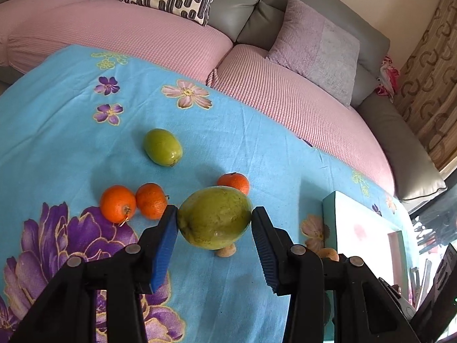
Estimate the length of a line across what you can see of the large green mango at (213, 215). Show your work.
Real size ≈ 3.8 cm
Edges: (210, 250), (217, 185)
Size in the image = √((217 - 210)² + (250 - 185)²) = 65 px
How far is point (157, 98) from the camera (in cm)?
29.6
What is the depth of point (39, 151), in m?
0.169
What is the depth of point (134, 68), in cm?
31.8
